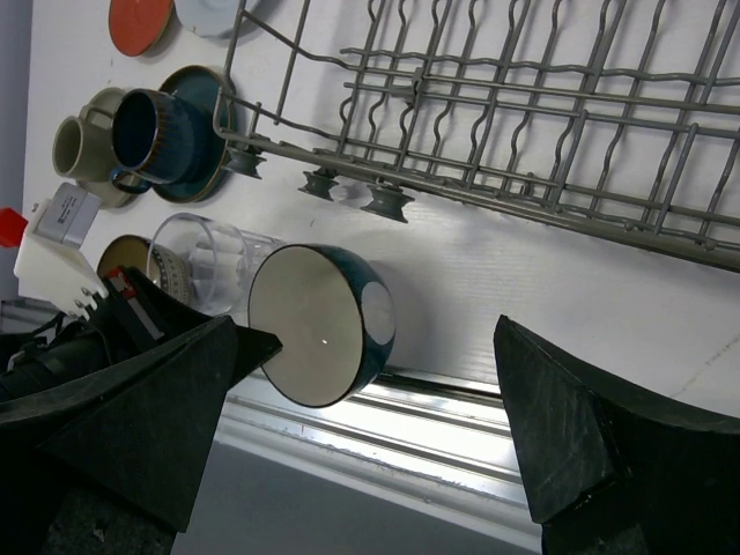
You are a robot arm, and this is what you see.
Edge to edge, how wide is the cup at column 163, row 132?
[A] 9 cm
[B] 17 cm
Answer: [A]
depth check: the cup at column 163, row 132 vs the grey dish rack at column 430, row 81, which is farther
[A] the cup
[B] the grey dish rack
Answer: [A]
